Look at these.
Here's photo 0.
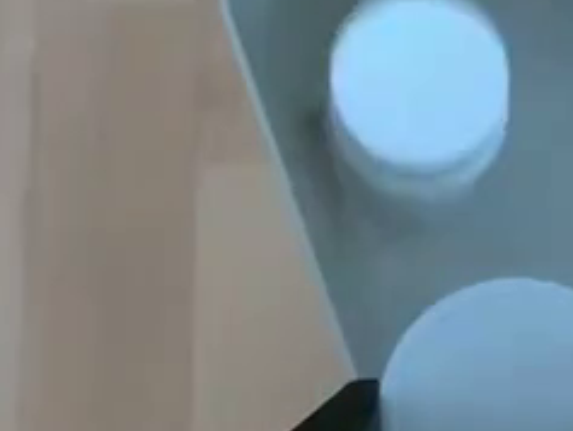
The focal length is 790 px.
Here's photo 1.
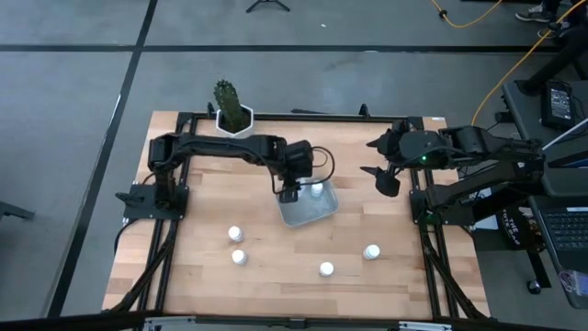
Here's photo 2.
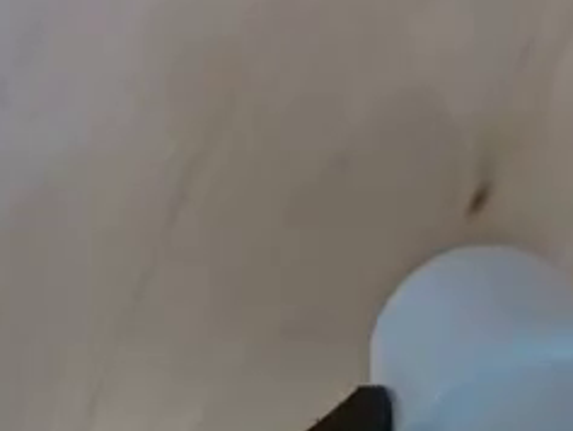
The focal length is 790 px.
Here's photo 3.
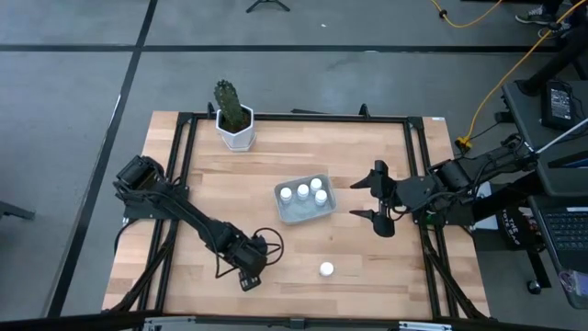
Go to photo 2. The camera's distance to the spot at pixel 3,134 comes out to 13 cm.
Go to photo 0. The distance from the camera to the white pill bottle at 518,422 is 9 cm.
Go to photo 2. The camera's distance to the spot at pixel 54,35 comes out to 13 cm.
